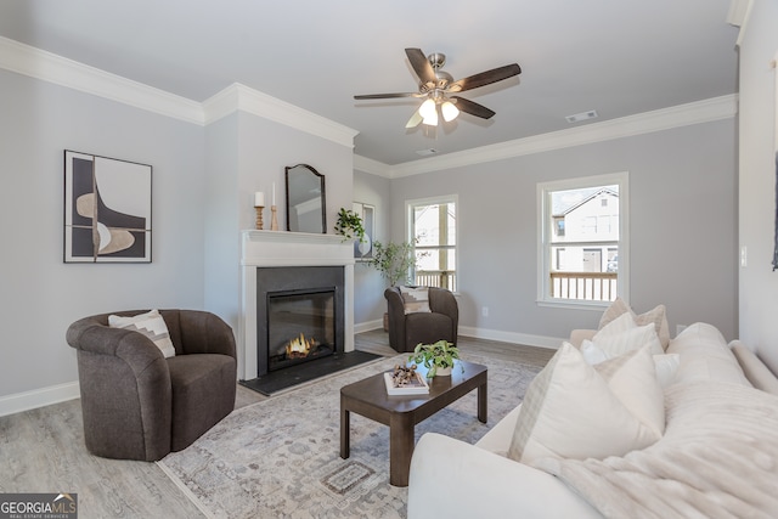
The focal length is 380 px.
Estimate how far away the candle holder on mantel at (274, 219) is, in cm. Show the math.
Opposite edges: (274, 205), (274, 231)
Real span ≈ 25.5 cm
Span in the image = 231 - 205 = 26 px
Distance = focal length × real span / span in the image = 380 × 25.5 / 26 = 372.7 cm
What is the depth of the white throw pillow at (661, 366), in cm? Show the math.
Opposite edges: (580, 349), (679, 365)
Real span ≈ 37.6 cm
Span in the image = √((679 - 580)² + (365 - 349)²) = 100 px
Distance = focal length × real span / span in the image = 380 × 37.6 / 100 = 142.9 cm
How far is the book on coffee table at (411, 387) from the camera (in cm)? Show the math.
Opposite edges: (384, 384), (427, 384)
Real span ≈ 24.7 cm
Span in the image = 427 - 384 = 43 px
Distance = focal length × real span / span in the image = 380 × 24.7 / 43 = 218.3 cm
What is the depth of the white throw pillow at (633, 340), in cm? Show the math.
Opposite edges: (601, 350), (658, 338)
Real span ≈ 26.5 cm
Span in the image = √((658 - 601)² + (350 - 338)²) = 58 px
Distance = focal length × real span / span in the image = 380 × 26.5 / 58 = 173.6 cm
